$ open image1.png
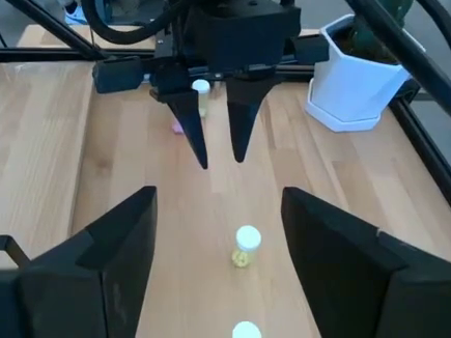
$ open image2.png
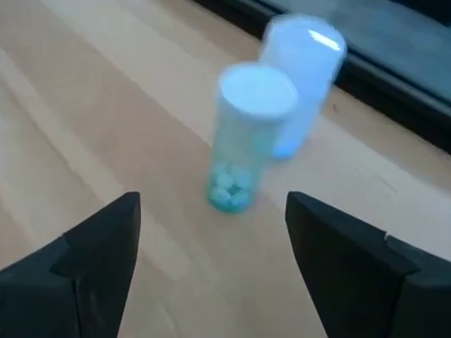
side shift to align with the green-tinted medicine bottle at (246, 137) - right by 0.9 centimetres
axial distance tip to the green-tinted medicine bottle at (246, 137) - 1.2 centimetres
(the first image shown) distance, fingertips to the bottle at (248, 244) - 26.6 centimetres
